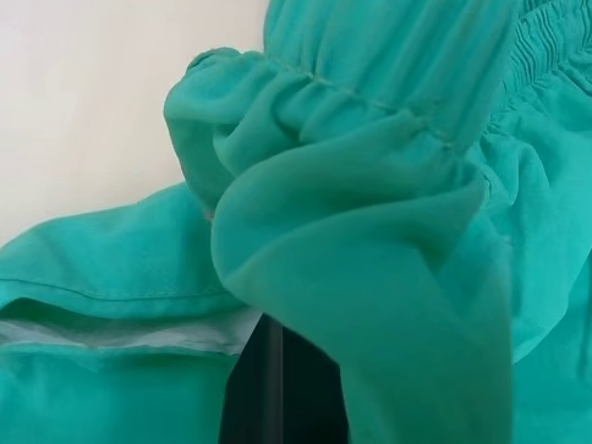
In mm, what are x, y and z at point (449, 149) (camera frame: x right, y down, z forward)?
(21, -10, 66)

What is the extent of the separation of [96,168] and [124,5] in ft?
0.382

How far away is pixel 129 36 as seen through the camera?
0.866ft

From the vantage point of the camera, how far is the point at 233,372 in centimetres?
7.0

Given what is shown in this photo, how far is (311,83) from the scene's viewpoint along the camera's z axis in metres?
0.070

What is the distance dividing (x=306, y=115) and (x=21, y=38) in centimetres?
26.6

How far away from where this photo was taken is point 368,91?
6.7cm

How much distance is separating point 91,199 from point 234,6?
14.0 cm

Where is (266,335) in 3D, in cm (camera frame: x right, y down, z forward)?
(-0.4, 1.6, 6.8)

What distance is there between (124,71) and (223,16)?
0.064 meters

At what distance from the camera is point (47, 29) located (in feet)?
0.885

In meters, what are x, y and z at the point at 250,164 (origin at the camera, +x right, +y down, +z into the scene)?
(-0.007, -0.008, 0.071)

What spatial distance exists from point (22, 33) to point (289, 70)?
10.36 inches

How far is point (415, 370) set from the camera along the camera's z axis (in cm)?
6.7

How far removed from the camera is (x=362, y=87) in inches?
2.66

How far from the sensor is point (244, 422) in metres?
0.063

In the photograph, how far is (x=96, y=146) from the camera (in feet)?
0.741
